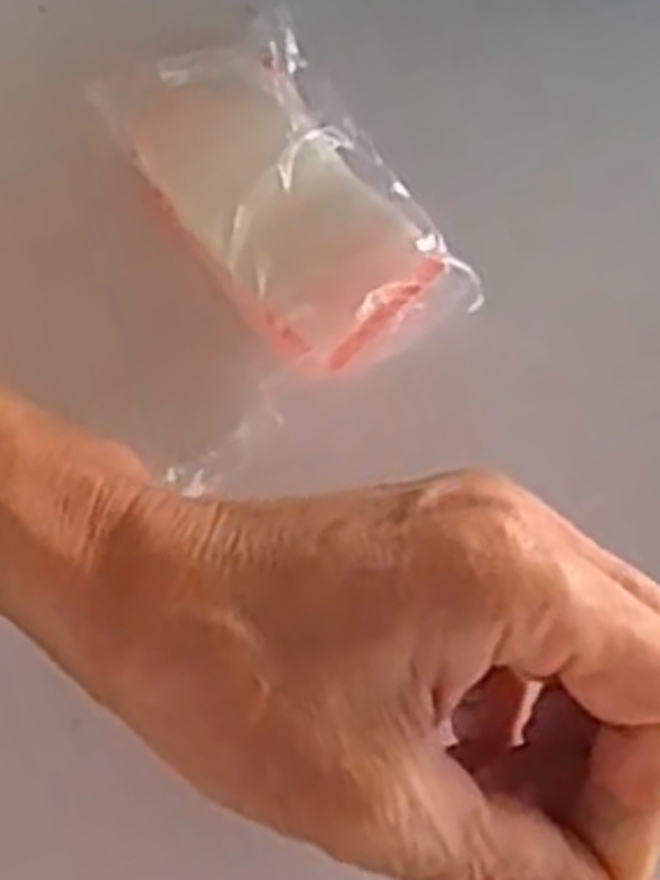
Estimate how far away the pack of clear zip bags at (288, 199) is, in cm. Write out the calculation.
Opposite edges: (179, 56), (399, 350)
Real size ≈ 9.5 cm
Apparent size = √((399 − 179)² + (350 − 56)²) = 367 px
Focal length ≈ 1290 px
Distance from the camera = focal length × real size ÷ apparent size = 1290 × 9.5 ÷ 367 = 33.4 cm
